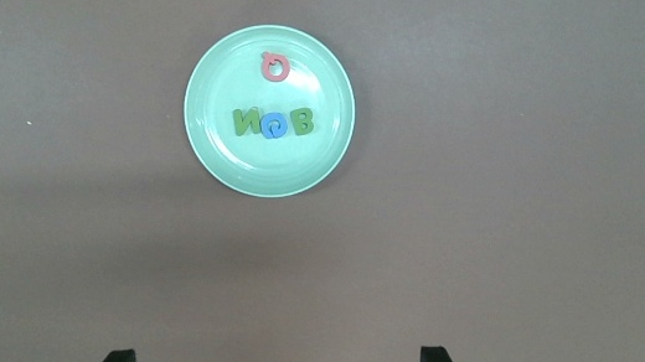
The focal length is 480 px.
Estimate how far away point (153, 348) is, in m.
0.635
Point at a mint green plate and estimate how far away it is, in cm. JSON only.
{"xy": [271, 170], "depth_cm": 58.5}
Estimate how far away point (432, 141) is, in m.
0.581
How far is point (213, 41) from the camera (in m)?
0.569
